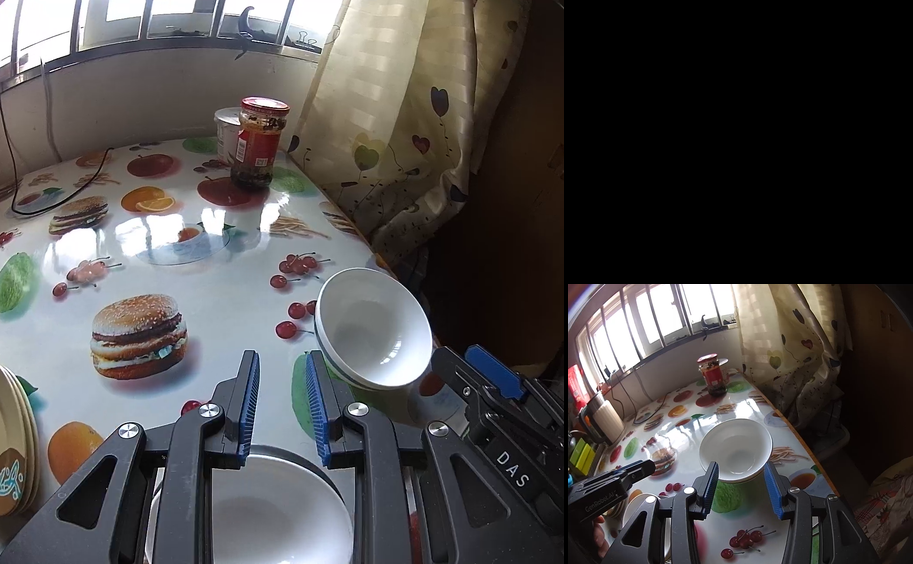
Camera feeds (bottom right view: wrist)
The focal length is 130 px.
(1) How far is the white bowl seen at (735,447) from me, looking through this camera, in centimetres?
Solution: approximately 23.1 cm
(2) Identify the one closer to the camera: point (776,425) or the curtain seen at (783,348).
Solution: point (776,425)
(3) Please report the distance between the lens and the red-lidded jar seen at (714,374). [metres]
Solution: approximately 0.373 m
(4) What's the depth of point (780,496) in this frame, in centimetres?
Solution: approximately 7.1 cm
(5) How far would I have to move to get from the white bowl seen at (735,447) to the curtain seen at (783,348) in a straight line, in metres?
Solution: approximately 0.400 m
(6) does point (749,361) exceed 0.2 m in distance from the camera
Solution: yes
